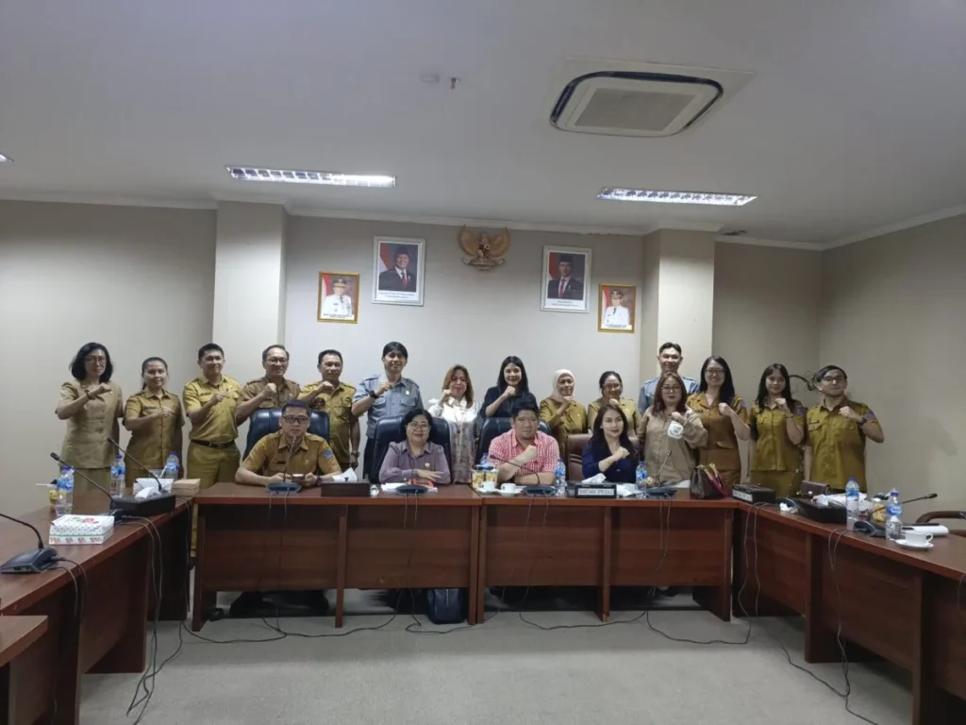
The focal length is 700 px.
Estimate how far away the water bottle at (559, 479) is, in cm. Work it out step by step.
Endpoints: (559, 458), (562, 496)
True size ~ 23.7 cm
Size in pixels = sqrt((562 - 559)**2 + (496 - 458)**2) = 38 px
Distance = focal length * true size / size in pixels = 700 * 23.7 / 38 = 436.6 cm
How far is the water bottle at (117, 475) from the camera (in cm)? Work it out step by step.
Endpoints: (118, 452), (118, 496)
True size ~ 24.5 cm
Size in pixels = 496 - 452 = 44 px
Distance = focal length * true size / size in pixels = 700 * 24.5 / 44 = 389.8 cm
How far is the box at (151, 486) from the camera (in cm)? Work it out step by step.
Endpoints: (133, 487), (172, 487)
True size ~ 22.4 cm
Size in pixels = 172 - 133 = 39 px
Distance = focal length * true size / size in pixels = 700 * 22.4 / 39 = 402.1 cm
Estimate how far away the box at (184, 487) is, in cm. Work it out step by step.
Endpoints: (171, 487), (199, 487)
True size ~ 16.5 cm
Size in pixels = 199 - 171 = 28 px
Distance = focal length * true size / size in pixels = 700 * 16.5 / 28 = 412.5 cm
